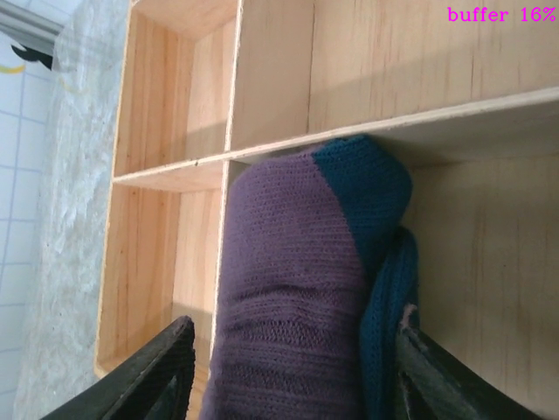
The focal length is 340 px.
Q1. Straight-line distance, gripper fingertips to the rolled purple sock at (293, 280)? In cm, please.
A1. 1.7 cm.

